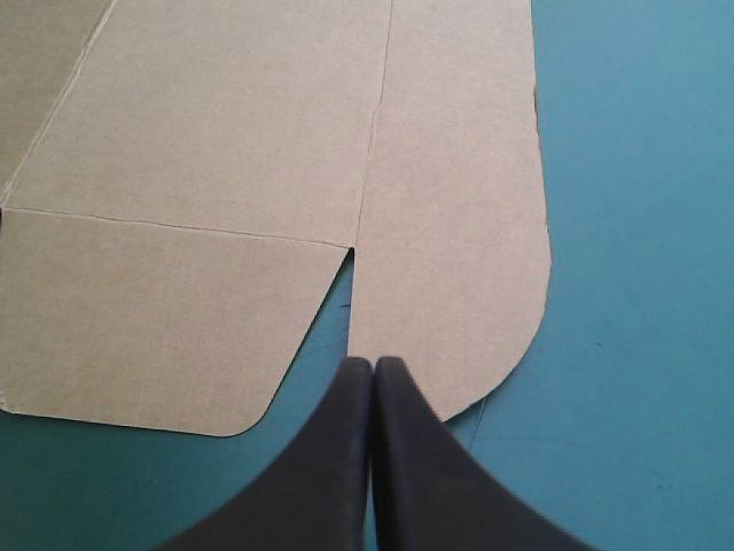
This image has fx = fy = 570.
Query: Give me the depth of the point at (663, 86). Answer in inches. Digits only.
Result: 13.4
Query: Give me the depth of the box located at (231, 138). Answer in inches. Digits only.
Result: 12.3
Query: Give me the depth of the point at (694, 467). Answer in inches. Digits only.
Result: 9.3
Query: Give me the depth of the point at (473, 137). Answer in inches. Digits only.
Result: 12.6
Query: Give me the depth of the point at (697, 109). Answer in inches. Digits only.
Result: 13.1
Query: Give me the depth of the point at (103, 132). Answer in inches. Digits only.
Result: 12.3
